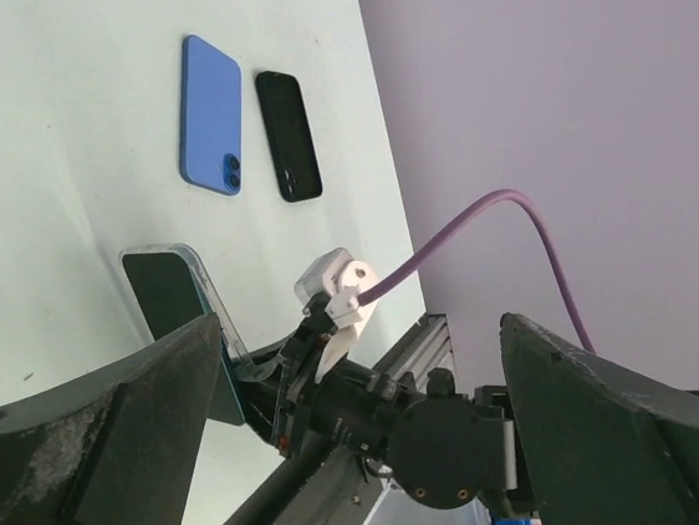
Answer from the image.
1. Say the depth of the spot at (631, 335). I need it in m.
around 0.814 metres
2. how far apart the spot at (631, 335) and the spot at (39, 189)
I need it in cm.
around 86.3 centimetres
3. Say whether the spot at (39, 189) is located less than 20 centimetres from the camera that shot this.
no
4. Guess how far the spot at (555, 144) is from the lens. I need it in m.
around 0.786 metres
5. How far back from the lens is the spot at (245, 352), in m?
around 0.383 metres
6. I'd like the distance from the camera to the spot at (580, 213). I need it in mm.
around 797 millimetres
